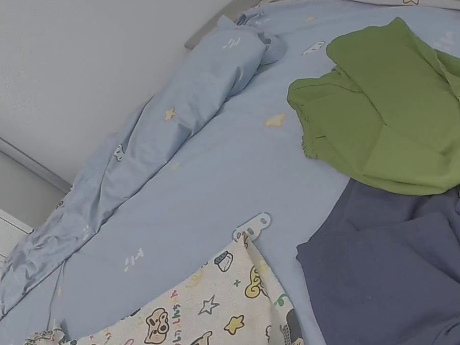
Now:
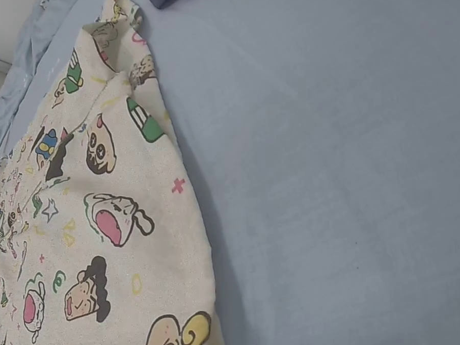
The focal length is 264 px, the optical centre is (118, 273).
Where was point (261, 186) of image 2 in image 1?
out of view
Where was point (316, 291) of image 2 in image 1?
out of view
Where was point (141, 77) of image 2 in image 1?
out of view
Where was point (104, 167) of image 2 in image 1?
out of view
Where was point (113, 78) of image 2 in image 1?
out of view
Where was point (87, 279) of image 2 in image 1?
out of view
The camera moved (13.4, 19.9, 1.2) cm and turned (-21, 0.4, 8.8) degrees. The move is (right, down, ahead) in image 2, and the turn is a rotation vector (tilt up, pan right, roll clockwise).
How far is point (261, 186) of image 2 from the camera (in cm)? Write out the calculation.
Same point in image 1: out of view, so can't triangulate
Estimated depth: about 9.0 cm
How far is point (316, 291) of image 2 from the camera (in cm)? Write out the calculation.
Same point in image 1: out of view, so can't triangulate
Estimated depth: about 6.9 cm
